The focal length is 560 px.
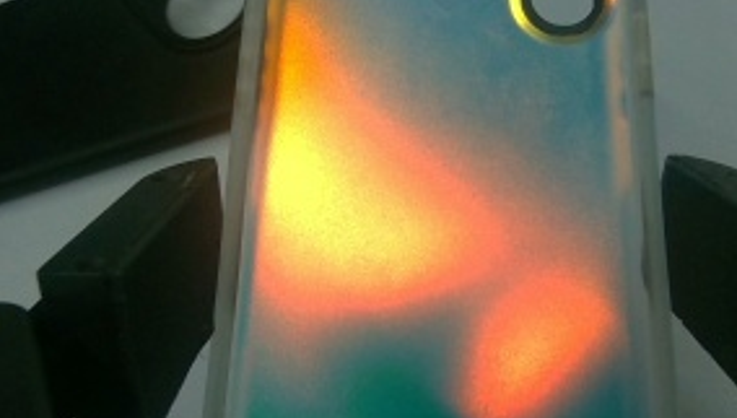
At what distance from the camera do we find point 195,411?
15.1 cm

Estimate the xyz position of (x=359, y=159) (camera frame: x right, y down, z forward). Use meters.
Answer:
(-0.001, -0.007, 0.084)

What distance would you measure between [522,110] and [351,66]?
1.07 inches

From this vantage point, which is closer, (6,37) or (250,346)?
(250,346)

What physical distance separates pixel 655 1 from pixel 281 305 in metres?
0.133

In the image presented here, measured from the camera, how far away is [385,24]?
8.9 cm

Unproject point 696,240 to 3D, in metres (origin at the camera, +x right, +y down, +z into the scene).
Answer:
(0.052, 0.005, 0.086)

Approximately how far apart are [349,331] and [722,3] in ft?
0.443

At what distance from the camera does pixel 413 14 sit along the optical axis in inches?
3.48

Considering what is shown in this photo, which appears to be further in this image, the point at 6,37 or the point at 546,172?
the point at 6,37

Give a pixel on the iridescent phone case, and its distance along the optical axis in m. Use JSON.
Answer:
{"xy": [439, 229], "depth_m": 0.081}

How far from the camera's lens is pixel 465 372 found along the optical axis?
0.252 feet

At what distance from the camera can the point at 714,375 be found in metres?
0.117

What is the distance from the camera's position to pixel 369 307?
8.0 centimetres

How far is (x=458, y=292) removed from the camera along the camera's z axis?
7.9 centimetres

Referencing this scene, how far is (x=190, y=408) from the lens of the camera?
0.497ft

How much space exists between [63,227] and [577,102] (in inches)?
6.49
